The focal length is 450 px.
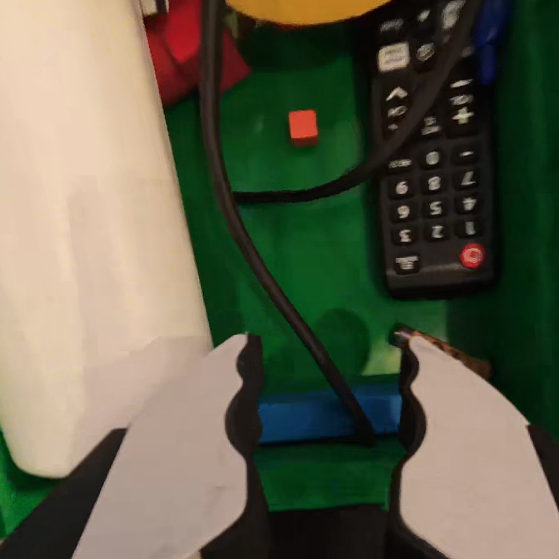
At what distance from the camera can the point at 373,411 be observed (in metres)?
0.160

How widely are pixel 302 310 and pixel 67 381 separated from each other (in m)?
0.098

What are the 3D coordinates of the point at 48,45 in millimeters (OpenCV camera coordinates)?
(-55, -54, 133)

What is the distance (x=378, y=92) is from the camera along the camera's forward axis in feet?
0.599

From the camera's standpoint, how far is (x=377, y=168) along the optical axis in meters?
0.169

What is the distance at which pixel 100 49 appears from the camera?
0.140 metres

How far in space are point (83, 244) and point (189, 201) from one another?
8.0 cm

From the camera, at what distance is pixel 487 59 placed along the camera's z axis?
0.528ft

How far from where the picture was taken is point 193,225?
0.209m

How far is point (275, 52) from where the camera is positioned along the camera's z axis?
208mm

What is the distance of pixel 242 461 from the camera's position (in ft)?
0.259

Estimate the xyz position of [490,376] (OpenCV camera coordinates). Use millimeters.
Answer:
(91, 42, 179)

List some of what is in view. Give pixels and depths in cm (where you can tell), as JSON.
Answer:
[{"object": "small orange cube", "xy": [302, 127], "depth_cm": 19.2}, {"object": "thin black cable", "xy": [241, 231]}, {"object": "black remote", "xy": [435, 194], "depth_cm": 17.3}, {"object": "blue block", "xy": [307, 416], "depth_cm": 16.6}, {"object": "white roll", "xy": [28, 160], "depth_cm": 13.1}]
